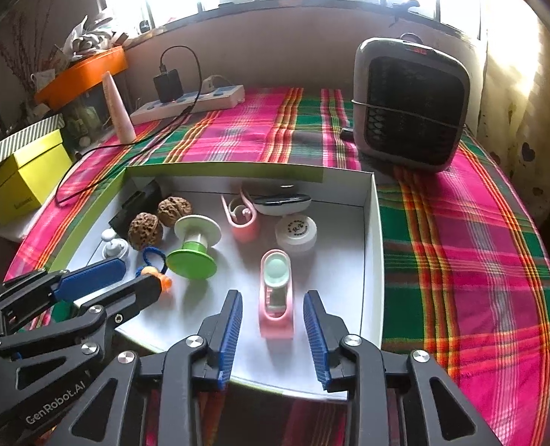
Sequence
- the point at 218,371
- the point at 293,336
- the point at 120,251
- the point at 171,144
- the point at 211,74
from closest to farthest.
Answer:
the point at 218,371, the point at 293,336, the point at 120,251, the point at 171,144, the point at 211,74

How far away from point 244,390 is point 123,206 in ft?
0.600

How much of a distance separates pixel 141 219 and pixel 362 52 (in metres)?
0.240

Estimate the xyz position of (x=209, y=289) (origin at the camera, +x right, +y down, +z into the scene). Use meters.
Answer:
(-0.044, 0.044, 0.145)

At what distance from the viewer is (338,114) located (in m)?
0.319

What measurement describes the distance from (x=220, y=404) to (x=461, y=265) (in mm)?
194

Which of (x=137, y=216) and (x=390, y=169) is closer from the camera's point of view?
(x=137, y=216)

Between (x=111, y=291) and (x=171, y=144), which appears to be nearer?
(x=111, y=291)

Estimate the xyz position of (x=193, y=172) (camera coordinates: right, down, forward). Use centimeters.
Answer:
(-7.2, -4.6, 19.4)

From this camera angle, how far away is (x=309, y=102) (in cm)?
36.1

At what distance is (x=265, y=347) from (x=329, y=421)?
0.189 ft

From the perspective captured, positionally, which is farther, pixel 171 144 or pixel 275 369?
pixel 171 144

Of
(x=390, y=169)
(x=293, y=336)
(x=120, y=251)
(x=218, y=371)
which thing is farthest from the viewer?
(x=390, y=169)

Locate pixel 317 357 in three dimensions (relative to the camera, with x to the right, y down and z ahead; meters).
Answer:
(0.017, 0.052, 0.079)

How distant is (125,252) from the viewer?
0.162 meters

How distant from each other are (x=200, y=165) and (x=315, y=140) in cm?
13.8

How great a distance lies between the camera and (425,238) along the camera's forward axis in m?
0.157

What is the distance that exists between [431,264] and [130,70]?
2.460ft

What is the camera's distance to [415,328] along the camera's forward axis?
0.114 metres

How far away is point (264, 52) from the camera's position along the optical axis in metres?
0.419

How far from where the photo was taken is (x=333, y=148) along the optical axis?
0.247 m

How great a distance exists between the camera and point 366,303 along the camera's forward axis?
0.416ft

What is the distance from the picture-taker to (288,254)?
0.158 metres
